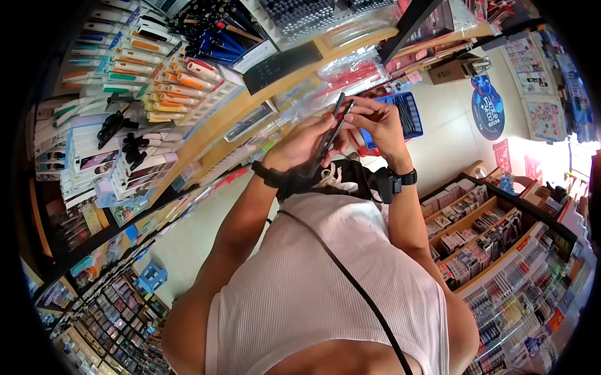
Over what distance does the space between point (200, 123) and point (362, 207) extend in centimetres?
40.0

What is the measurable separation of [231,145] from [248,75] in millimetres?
325

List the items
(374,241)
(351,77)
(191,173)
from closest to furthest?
(374,241) < (351,77) < (191,173)

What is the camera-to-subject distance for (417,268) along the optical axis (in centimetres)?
20.7

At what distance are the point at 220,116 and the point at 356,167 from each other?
408mm

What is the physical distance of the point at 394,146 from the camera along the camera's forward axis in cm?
29.8

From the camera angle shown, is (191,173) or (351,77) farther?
(191,173)

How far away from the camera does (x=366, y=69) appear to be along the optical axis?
473mm

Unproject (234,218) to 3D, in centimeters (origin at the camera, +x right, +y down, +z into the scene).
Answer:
(-13.2, 6.2, 37.0)

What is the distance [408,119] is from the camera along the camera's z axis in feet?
2.80

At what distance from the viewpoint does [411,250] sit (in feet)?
1.14

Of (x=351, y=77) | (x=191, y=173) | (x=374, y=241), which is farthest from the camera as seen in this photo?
(x=191, y=173)

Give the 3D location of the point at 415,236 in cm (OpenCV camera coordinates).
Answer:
(24.2, 10.2, 34.7)

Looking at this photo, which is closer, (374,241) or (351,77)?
(374,241)

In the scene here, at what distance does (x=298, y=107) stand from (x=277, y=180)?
28.8cm

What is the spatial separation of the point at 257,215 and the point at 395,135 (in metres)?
0.30

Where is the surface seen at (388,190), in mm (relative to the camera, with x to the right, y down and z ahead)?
(159, 5, 325)

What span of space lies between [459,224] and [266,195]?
4.156 feet

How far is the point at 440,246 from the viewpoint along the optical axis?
90.5 centimetres

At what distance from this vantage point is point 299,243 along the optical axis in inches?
10.27

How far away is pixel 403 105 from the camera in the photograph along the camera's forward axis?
83.7 cm

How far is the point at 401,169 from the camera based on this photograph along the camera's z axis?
0.32 metres
